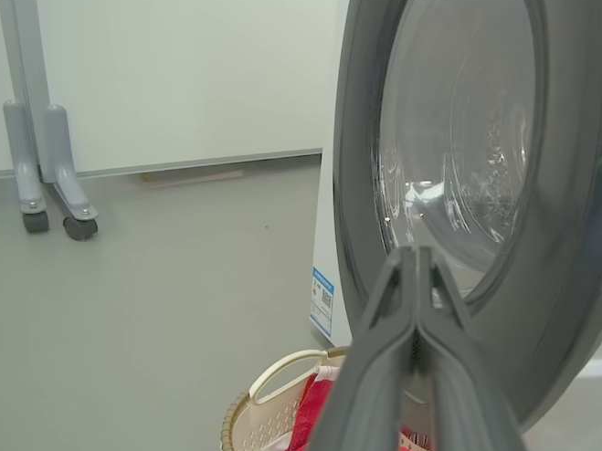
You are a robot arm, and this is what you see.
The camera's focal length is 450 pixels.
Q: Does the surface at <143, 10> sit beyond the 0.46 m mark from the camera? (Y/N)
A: Y
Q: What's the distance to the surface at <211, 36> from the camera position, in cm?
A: ~115.8 cm
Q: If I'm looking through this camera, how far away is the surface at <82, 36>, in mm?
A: ~1031 mm
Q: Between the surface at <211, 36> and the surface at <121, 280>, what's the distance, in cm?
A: ~60.8 cm
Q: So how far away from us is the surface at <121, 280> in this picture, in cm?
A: ~101.3 cm
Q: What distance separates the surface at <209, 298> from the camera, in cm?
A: ~97.0 cm
